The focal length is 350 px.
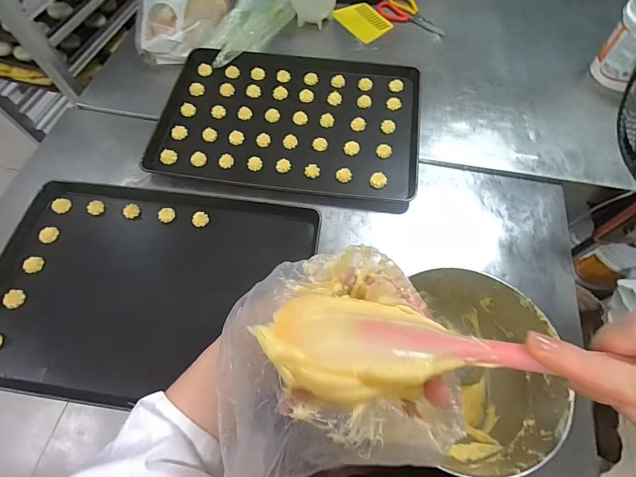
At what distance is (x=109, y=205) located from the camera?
74.8 cm

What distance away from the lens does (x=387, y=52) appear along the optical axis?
0.95 meters

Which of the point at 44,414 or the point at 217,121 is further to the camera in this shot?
the point at 44,414

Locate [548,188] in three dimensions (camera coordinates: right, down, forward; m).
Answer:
(0.498, -0.108, 0.754)

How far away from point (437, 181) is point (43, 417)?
1.53 m

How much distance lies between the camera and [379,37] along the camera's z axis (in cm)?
98.5

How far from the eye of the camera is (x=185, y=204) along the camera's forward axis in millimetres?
746

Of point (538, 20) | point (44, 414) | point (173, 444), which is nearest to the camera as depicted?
point (173, 444)

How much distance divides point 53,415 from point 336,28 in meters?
1.61

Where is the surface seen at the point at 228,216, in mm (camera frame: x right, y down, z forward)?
(-188, -45, 733)

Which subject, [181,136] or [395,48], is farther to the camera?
[395,48]

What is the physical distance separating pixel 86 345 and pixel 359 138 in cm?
68.7

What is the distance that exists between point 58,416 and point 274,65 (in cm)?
140.2

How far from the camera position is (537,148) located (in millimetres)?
784

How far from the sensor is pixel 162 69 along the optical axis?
38.02 inches

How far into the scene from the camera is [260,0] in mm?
1019

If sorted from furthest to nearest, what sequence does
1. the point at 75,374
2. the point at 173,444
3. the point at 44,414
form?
the point at 44,414, the point at 75,374, the point at 173,444

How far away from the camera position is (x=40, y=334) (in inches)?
25.08

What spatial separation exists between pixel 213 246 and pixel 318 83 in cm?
49.0

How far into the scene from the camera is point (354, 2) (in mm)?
1051

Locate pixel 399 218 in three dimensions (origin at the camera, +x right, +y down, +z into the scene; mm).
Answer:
(172, -42, 734)

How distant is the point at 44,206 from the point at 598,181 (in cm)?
117.2

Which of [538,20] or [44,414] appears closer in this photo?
[538,20]
